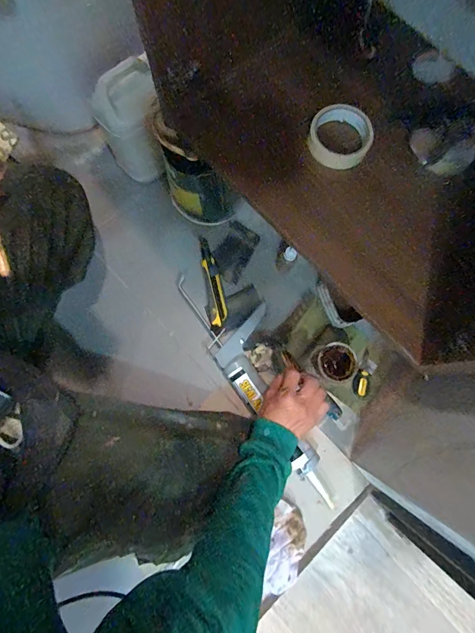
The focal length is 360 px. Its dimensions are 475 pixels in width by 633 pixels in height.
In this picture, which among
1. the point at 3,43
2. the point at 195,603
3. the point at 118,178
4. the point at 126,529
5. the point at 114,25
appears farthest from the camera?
the point at 118,178

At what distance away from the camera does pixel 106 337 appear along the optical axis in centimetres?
73.1

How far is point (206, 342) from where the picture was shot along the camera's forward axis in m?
0.726

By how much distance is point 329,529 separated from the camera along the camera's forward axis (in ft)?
2.213

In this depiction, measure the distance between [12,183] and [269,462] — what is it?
20.19 inches

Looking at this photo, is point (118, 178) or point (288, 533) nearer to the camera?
point (288, 533)

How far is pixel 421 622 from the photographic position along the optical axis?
636mm

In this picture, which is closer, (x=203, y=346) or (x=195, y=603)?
(x=195, y=603)

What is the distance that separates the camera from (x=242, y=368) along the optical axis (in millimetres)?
681

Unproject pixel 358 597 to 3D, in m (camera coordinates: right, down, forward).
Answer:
(0.213, 0.492, 0.657)

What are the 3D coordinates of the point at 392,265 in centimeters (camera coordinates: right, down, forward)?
(27.9, -9.2, 64.2)

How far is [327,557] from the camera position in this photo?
2.187 feet

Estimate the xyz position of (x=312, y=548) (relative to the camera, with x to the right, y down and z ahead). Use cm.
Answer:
(13.5, 41.6, 67.2)

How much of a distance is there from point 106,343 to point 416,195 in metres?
0.633

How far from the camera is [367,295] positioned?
26.87 inches

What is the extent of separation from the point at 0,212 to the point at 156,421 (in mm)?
358

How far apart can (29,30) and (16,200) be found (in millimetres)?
292

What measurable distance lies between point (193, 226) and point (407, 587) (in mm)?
779

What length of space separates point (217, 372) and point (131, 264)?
28.5cm

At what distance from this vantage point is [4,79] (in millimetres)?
623

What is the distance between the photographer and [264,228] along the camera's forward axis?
0.759 metres

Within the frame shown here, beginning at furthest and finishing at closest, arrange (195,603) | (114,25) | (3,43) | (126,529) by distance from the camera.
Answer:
(114,25)
(3,43)
(126,529)
(195,603)
